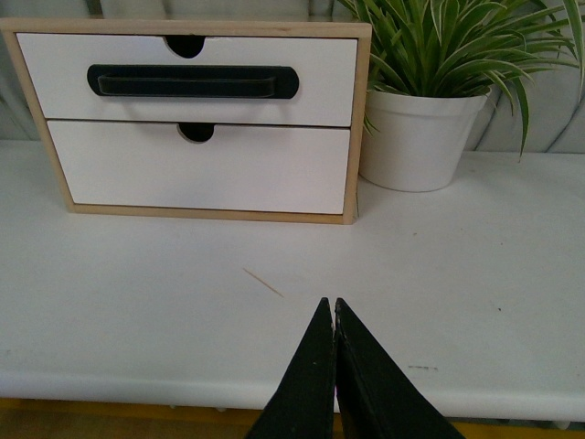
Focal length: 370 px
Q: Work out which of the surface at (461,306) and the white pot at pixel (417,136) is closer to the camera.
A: the surface at (461,306)
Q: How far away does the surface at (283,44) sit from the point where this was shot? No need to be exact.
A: 33cm
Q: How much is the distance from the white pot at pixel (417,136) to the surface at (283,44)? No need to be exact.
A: 22cm
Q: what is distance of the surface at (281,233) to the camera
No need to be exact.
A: 42cm
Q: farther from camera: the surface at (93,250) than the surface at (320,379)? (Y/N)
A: Y
